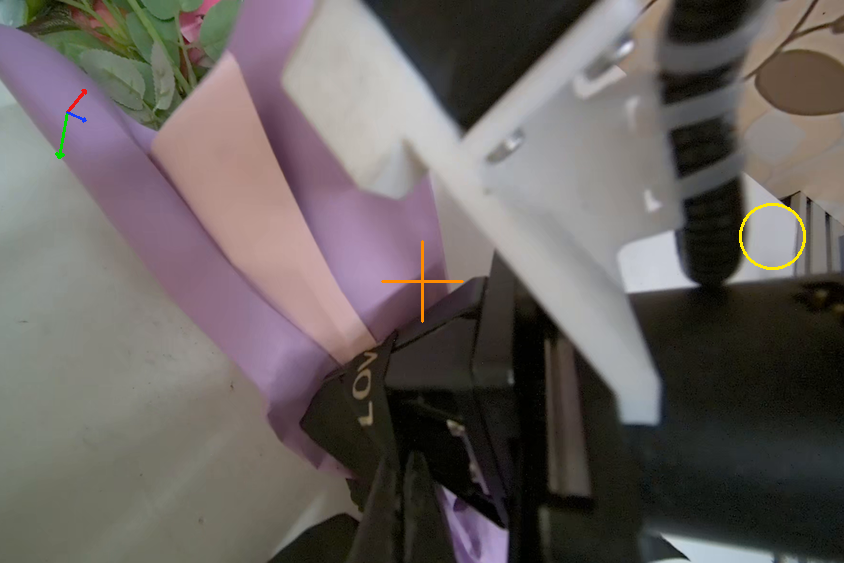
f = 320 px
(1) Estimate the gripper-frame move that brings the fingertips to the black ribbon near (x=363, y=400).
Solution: left by 1.1 cm, then up by 1.5 cm, then forward by 1.2 cm
